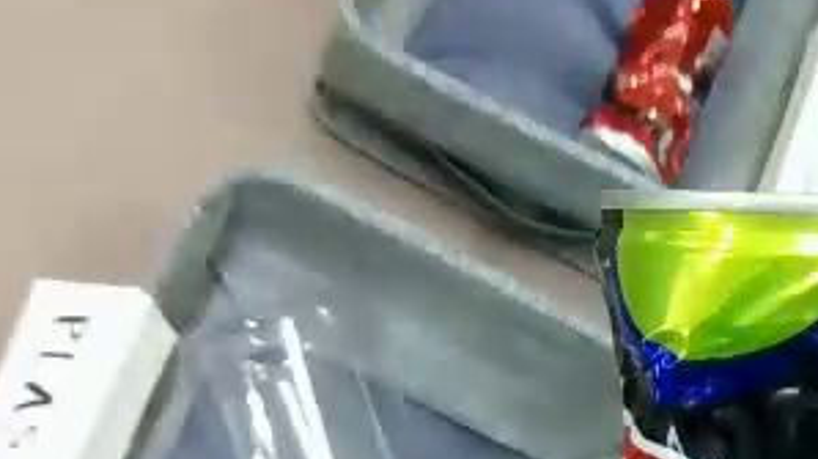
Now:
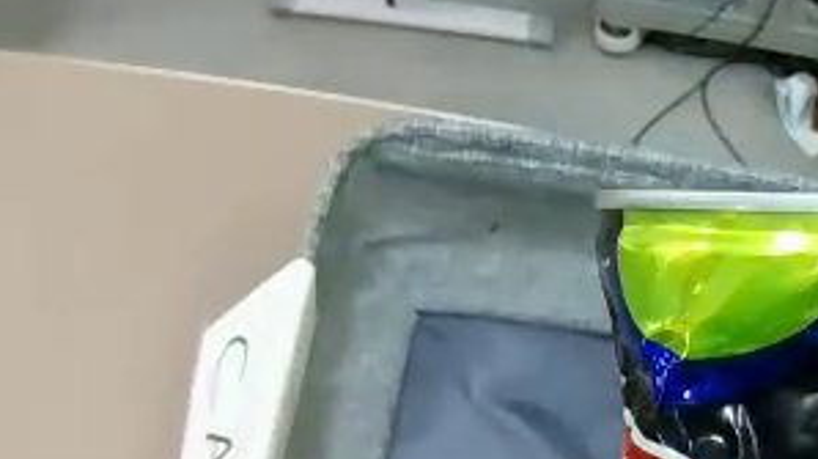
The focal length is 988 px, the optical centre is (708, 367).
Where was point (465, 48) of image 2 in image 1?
out of view
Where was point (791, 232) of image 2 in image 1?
moved
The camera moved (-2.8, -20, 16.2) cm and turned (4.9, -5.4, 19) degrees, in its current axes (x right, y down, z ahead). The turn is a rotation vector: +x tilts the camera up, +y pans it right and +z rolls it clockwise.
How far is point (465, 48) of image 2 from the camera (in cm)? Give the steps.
Match in image 1: out of view, so can't triangulate
Depth by eye ≈ 148.9 cm
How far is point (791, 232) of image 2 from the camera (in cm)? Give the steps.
Match in image 1: it moved, so can't triangulate
Depth by eye ≈ 10.8 cm
